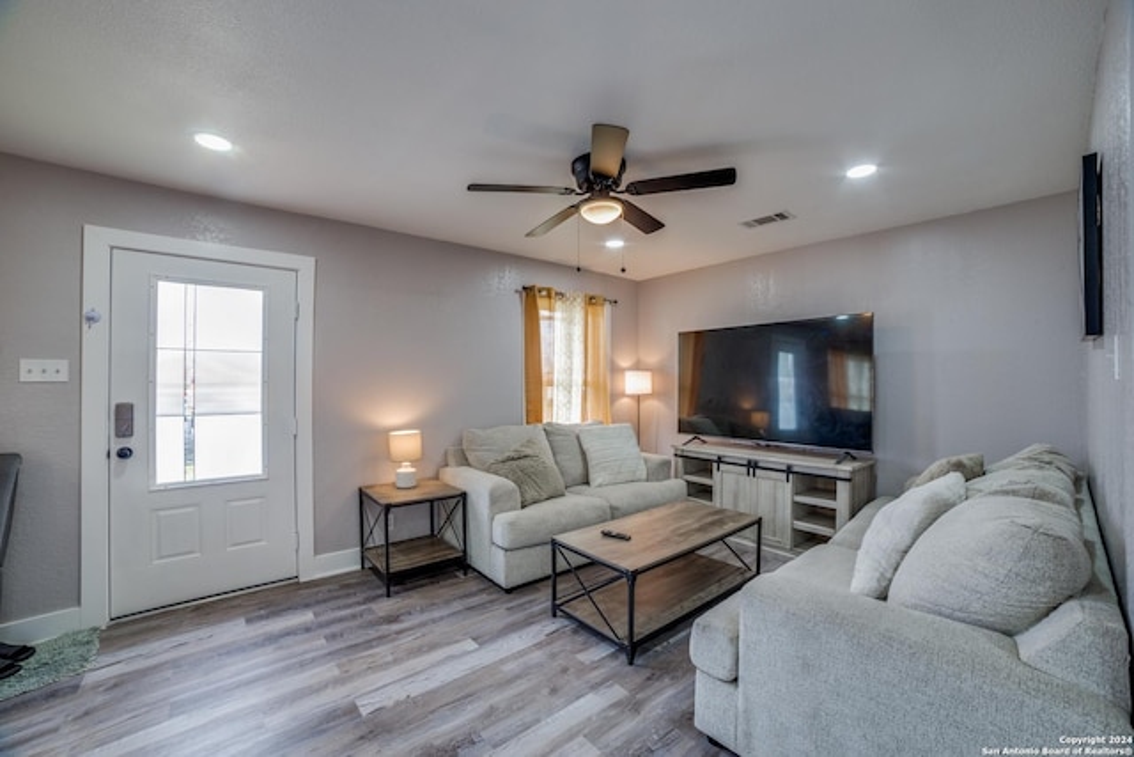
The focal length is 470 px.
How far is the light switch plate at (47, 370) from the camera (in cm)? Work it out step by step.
Endpoints: (18, 370), (69, 370)
True size ~ 26.4 cm
Apparent size = 69 - 18 = 51 px
Distance = focal length * true size / apparent size = 470 * 26.4 / 51 = 243.3 cm
